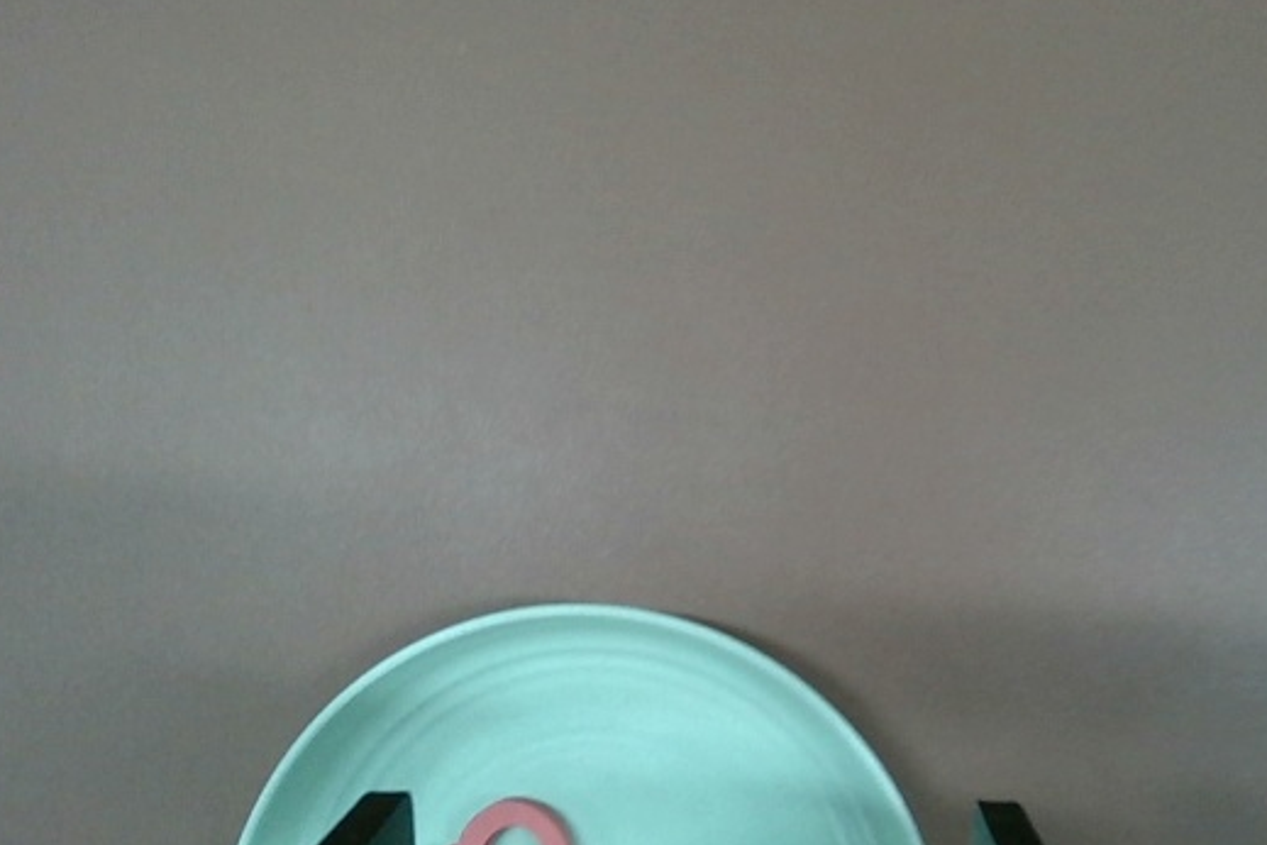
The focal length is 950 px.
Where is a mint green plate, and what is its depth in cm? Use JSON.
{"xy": [694, 765], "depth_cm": 27.9}
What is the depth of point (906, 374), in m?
0.290
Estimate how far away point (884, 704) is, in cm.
28.4
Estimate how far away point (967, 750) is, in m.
0.283
